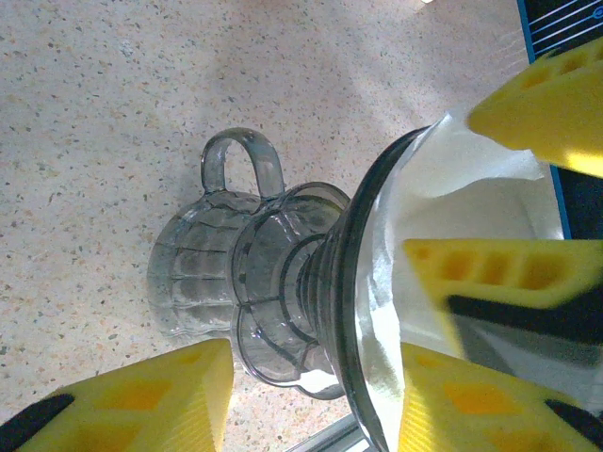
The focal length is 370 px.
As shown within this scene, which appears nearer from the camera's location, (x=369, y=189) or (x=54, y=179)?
(x=369, y=189)

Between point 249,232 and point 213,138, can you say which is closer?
point 249,232

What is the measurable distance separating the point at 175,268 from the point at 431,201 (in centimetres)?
13.1

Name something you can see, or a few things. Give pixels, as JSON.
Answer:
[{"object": "clear glass dripper", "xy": [273, 292]}]

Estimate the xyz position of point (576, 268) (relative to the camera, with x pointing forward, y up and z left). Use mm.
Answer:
(80, -10, -60)

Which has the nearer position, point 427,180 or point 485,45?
point 427,180

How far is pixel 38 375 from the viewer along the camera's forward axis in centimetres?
18.2

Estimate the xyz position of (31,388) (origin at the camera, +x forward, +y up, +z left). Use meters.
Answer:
(0.180, -0.081, 0.134)

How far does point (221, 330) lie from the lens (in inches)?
6.81

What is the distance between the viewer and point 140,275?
216 mm

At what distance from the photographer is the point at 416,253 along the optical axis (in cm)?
12.0

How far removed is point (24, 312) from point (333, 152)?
0.795 ft

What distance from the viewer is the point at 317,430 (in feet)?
0.898

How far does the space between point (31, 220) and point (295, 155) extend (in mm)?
181

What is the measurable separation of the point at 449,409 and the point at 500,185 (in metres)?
0.106

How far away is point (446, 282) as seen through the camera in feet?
0.344

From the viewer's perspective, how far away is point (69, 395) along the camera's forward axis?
6.3cm

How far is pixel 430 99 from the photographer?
422mm
